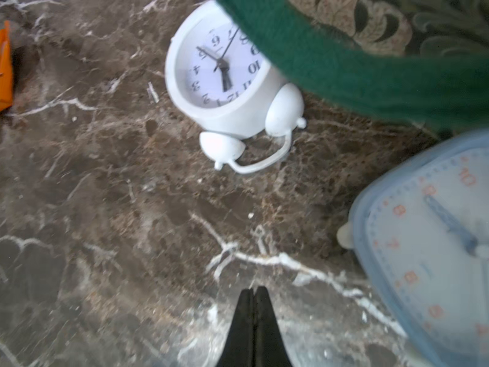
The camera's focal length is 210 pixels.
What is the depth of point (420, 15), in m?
0.133
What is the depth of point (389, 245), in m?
0.101
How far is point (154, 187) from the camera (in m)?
0.194
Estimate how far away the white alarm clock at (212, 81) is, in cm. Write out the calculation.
Real size ~ 12.0 cm
Edge pixels: (171, 38), (283, 156)
Apparent size = sqrt((283 - 171)**2 + (156 - 38)**2) = 163 px
Depth = focal length * real size / apparent size = 210 * 12.0 / 163 = 15.5 cm
